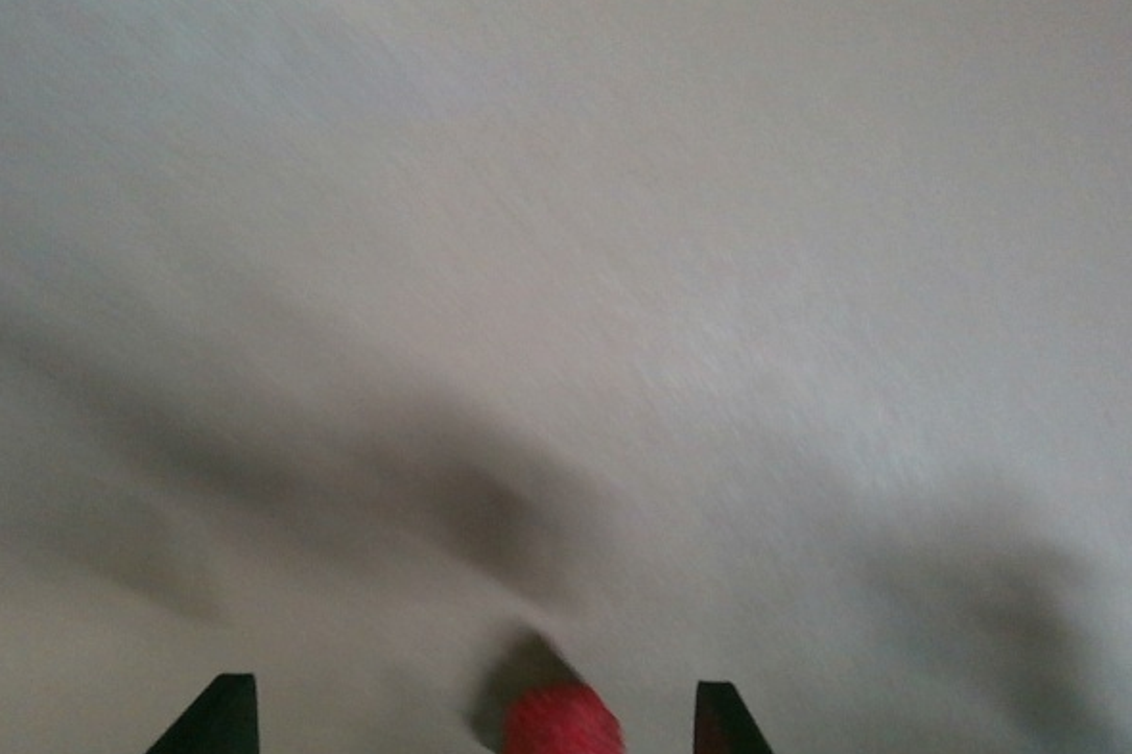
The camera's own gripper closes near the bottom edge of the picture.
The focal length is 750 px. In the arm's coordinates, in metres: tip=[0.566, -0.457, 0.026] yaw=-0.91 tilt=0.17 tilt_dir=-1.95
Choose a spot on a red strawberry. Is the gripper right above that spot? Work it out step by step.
Red strawberry: at (563, 751)
Spot straight below the gripper: (474, 660)
Gap right in the picture ≈ 0.021 m
Gap up in the picture ≈ -0.019 m
Picture right, in the arm's axes = (cos(yaw), sin(yaw)) = (cos(-0.91), sin(-0.91)) = (0.614, -0.790)
Picture up, in the arm's axes = (-sin(yaw), cos(yaw)) = (0.790, 0.614)
Move = gap right · picture right + gap up · picture up = 0.021 · (0.614, -0.790) + (-0.019) · (0.790, 0.614) = (-0.002, -0.028) m
Goal = tip + move = (0.566, -0.457) + (-0.002, -0.028) = (0.564, -0.485) m
Distance to move = √((-0.002)² + (-0.028)²) = 0.028 m
Lined up (within 0.02 m)? 0.028 ≥ 0.02, so no
